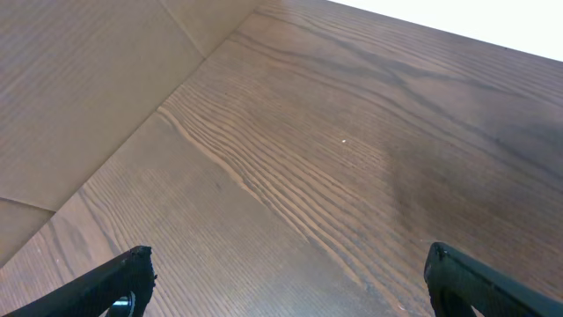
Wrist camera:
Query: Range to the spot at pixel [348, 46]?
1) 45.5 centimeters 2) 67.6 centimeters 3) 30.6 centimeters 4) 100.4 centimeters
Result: 1)
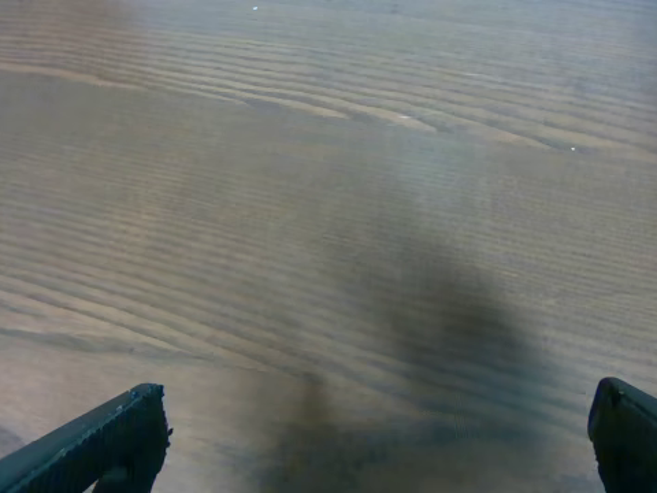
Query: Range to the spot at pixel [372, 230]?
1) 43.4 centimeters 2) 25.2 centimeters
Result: 2)
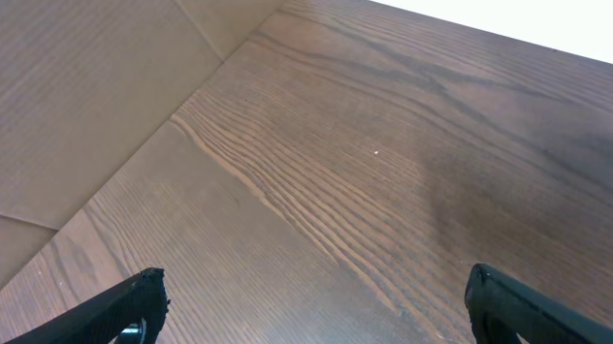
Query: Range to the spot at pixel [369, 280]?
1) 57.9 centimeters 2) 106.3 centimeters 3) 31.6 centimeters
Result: 3)
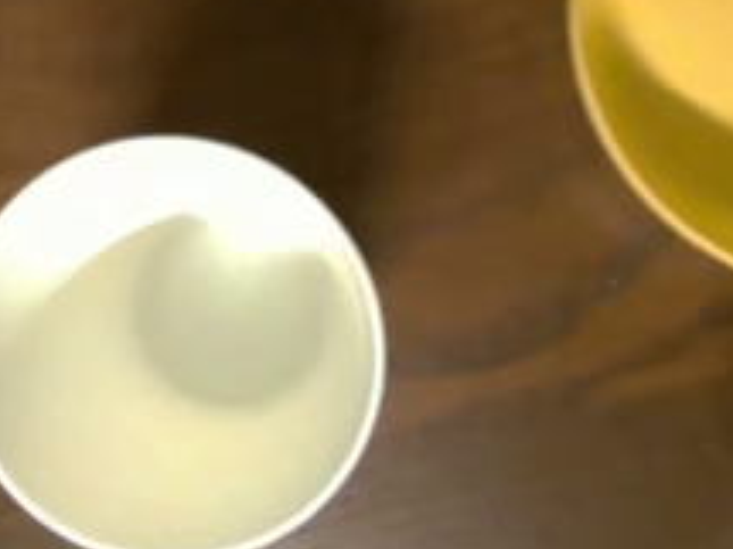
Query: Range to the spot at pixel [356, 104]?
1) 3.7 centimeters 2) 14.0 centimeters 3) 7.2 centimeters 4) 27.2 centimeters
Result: 4)
